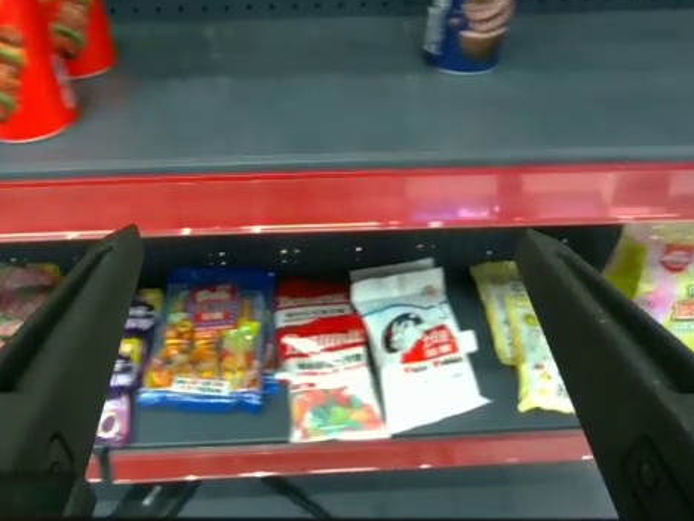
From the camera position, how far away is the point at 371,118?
370 millimetres

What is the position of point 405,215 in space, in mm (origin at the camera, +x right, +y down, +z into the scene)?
(38, -30, 335)

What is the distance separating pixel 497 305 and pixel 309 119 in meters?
0.507

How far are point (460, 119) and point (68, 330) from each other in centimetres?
33.7

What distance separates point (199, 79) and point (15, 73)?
14.8 cm

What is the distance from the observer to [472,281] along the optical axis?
812 millimetres

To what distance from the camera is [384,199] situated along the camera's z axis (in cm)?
32.9

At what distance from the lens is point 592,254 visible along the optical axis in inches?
33.13

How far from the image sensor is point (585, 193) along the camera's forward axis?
345mm

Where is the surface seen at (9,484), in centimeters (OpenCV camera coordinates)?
(-4.3, 2.8, 5.7)

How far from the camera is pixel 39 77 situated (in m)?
0.311

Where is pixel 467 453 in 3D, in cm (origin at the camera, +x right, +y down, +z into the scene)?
(15.5, 25.2, 65.1)

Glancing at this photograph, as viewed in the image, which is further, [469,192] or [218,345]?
[218,345]

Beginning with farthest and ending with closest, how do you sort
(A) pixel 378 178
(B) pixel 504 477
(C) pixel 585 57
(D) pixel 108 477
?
(B) pixel 504 477
(D) pixel 108 477
(C) pixel 585 57
(A) pixel 378 178

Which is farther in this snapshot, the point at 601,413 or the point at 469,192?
the point at 469,192

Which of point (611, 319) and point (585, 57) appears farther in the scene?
point (585, 57)

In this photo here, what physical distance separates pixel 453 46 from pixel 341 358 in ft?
1.300

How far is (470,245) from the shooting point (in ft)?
2.652

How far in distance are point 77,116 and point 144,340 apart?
0.389m

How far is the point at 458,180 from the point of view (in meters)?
0.331

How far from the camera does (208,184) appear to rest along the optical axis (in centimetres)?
30.9

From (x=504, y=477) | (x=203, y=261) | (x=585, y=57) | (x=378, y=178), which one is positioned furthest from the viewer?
(x=504, y=477)

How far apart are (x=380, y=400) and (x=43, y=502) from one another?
621 millimetres
